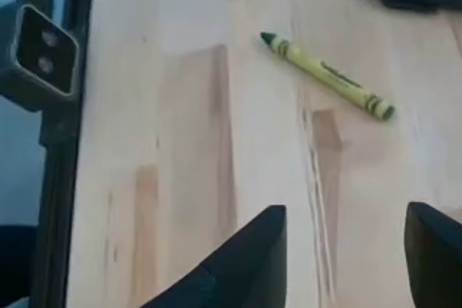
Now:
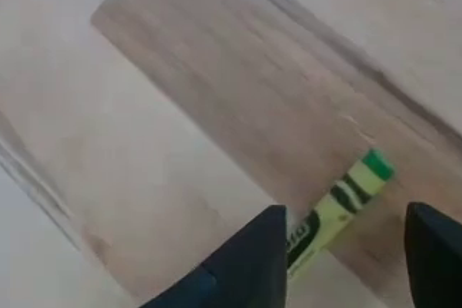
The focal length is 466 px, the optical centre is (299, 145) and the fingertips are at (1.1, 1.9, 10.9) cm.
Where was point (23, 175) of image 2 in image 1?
[322, 257]
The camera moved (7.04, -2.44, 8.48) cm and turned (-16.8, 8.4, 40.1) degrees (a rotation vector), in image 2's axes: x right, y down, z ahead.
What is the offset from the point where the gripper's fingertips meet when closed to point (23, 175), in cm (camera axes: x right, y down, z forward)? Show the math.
Same point in image 1: (322, 257)
Lens distortion: small
With the camera's turn undone = (322, 257) rotated by (16.8, -8.4, -40.1) degrees = (278, 111)
Shift in x = 278 − 23 = 255 px
Pixels from centre = 278 − 299 = -21 px
Depth = (focal length × move right − pixels from centre × move ahead) / shift = (466 × 7.04 − (-21) × 8.48) / 255 = (3280.64 − (-178.08)) / 255 = 3458.72 / 255 = 13.6 cm
Right of the camera = (x − centre x) × depth / focal length = (23 − 299) × 13.6 / 466 = -8.1 cm
Down from the camera = (y − centre y) × depth / focal length = (175 − 145) × 13.6 / 466 = 0.9 cm
Offset = (right, down, depth) − fingertips = (-8.1, 0.9, 13.6) − (1.1, 1.9, 10.9) = (-9.2, -1.0, 2.7) cm
Would closing now pinch that exact spot? no
